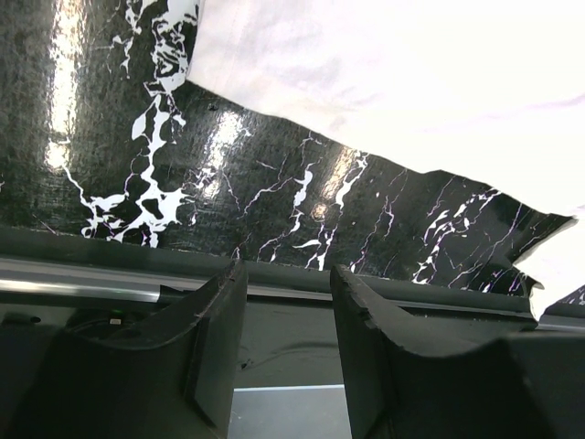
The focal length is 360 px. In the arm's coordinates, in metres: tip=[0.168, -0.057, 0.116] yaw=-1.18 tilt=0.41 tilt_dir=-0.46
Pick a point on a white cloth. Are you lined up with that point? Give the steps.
White cloth: pixel (463, 87)
Where the gripper would land: (240, 163)
Error right in the image ≈ 0.153 m
Error up in the image ≈ 0.042 m
Image right, in the arm's axes = (cos(yaw), sin(yaw)) = (cos(-1.18), sin(-1.18)) = (0.381, -0.925)
Image up, in the arm's axes = (-sin(yaw), cos(yaw)) = (0.925, 0.381)
Move = error right × image right + error up × image up = 0.153 × (0.381, -0.925) + 0.042 × (0.925, 0.381) = (0.097, -0.126) m
Goal = tip + move = (0.168, -0.057) + (0.097, -0.126) = (0.265, -0.183) m
Length of the move = √(0.097² + (-0.126)²) = 0.159 m
Lined up (within 0.02 m)? 0.159 ≥ 0.02, so no
